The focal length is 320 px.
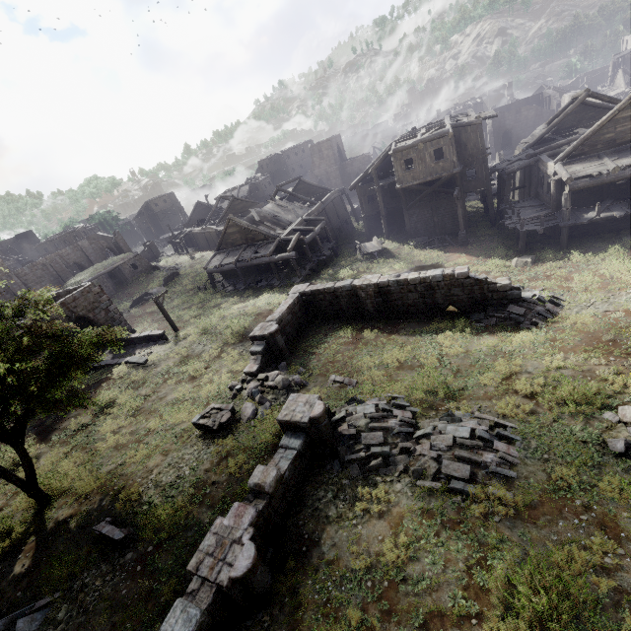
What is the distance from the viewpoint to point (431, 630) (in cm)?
623

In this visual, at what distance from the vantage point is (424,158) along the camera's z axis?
25938 millimetres

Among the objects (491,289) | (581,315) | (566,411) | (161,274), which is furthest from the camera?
(161,274)

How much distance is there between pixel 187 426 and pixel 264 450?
4.34 meters

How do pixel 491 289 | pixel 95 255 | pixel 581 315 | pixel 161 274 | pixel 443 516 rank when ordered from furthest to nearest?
pixel 95 255
pixel 161 274
pixel 491 289
pixel 581 315
pixel 443 516

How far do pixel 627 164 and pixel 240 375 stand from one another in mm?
25490

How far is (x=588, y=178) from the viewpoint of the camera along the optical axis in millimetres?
19266

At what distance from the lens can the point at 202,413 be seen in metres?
14.3

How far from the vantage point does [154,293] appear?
36.5 meters

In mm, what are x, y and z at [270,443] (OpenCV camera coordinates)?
(-1772, 5043, 12461)

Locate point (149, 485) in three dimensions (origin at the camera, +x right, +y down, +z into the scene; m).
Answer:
(-6.29, 6.44, 11.95)

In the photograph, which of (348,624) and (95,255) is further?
(95,255)

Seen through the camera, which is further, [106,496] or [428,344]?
[428,344]

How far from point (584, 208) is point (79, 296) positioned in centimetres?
3588

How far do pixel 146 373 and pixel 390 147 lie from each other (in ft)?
87.8

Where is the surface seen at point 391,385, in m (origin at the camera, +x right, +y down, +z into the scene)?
(3.21, 2.92, 13.23)

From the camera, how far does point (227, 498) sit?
10820 millimetres

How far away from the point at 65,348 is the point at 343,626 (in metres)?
12.2

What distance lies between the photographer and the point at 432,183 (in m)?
28.6

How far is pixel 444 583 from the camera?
6.85 m

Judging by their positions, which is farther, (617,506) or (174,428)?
(174,428)

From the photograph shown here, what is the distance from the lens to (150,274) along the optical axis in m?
41.5

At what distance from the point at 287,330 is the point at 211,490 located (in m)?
9.77
